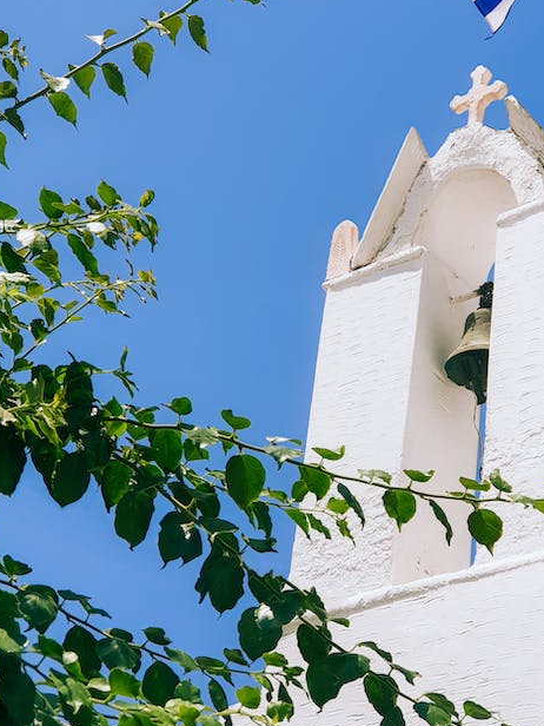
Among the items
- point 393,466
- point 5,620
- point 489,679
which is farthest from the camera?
point 393,466

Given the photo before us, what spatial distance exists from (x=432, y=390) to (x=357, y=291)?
0.71 metres

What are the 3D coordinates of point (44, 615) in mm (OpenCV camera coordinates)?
(-363, 402, 2350)

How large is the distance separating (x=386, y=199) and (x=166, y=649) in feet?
13.8

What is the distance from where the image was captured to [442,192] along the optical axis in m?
6.60

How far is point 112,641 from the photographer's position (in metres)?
2.69

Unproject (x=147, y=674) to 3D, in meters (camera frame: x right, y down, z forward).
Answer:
(-0.22, 0.56, 2.66)

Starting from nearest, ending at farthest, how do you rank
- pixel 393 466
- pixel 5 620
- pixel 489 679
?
pixel 5 620 → pixel 489 679 → pixel 393 466

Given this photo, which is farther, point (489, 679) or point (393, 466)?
point (393, 466)

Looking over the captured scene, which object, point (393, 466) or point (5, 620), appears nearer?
point (5, 620)

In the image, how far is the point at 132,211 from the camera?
3.21 meters

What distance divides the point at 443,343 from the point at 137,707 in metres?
4.01

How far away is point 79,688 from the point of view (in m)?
2.33

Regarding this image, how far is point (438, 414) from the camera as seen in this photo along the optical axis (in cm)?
606

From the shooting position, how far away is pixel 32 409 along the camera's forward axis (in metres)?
2.46

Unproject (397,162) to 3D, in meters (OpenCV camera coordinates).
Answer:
(0.58, -0.93, 6.70)

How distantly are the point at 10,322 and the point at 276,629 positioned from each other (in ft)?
2.71

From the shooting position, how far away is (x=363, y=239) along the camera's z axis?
6688 millimetres

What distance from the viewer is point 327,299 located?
6.69 m

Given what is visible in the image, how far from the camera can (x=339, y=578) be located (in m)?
5.49

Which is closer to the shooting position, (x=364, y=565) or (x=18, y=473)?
(x=18, y=473)

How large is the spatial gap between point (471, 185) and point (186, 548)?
13.8ft

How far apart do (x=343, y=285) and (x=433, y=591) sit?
1.93 meters
